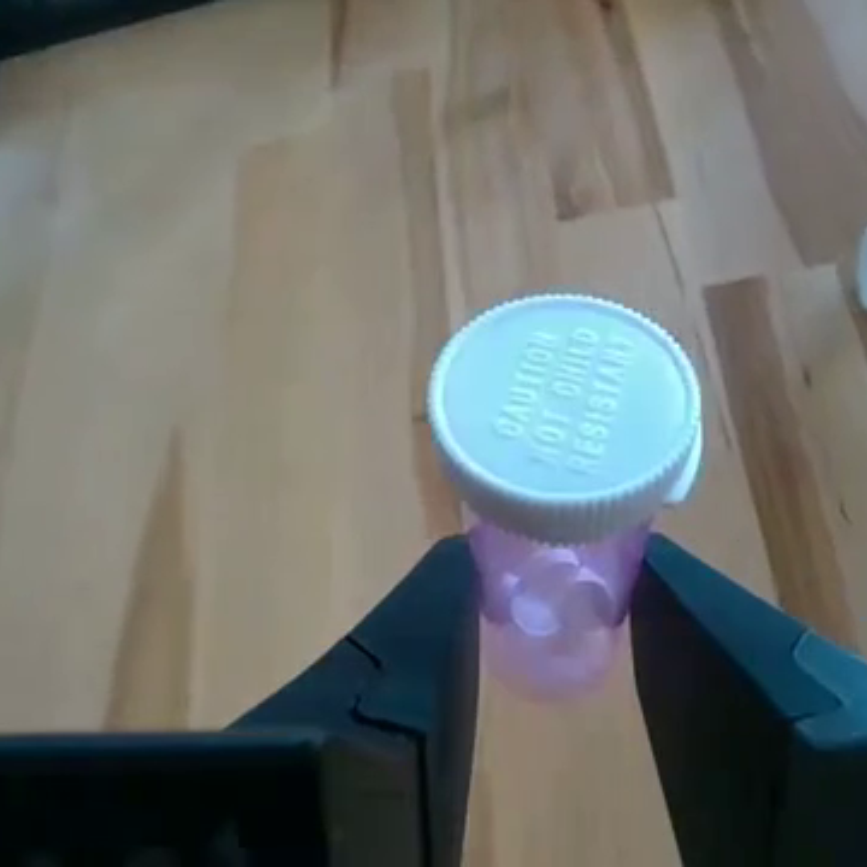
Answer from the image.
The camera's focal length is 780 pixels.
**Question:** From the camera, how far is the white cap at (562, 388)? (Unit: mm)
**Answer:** Maybe 76 millimeters.

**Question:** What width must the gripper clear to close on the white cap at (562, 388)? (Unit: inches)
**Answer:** It's about 1.0 inches across.

